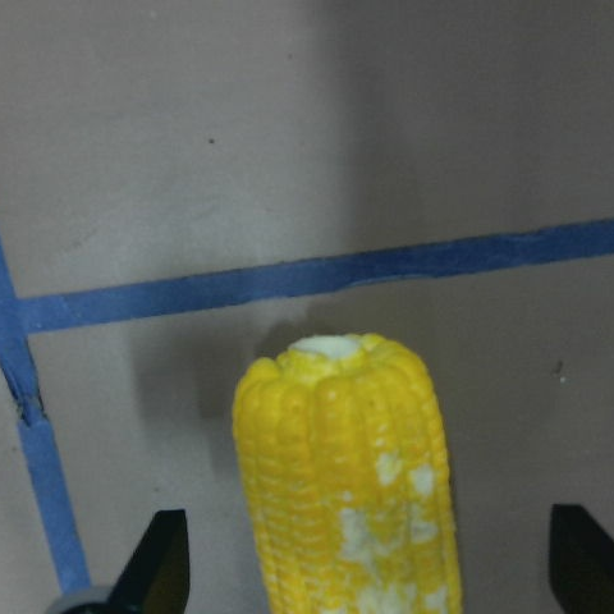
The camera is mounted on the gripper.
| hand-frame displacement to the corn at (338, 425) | 1 cm left; 4 cm up; 3 cm back. |
